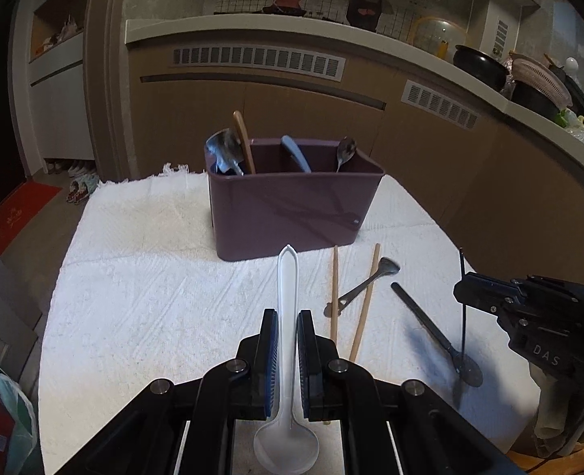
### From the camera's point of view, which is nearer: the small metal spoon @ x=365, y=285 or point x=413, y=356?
Point x=413, y=356 is closer to the camera.

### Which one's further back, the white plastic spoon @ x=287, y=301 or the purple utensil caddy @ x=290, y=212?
I'd go with the purple utensil caddy.

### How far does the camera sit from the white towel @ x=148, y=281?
The depth is 23 cm.

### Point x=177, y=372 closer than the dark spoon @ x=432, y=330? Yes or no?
Yes

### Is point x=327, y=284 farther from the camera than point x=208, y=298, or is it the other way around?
Point x=327, y=284 is the farther one.

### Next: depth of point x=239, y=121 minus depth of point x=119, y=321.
The gap is 5 cm.

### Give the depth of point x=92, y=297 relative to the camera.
Its depth is about 20 cm.

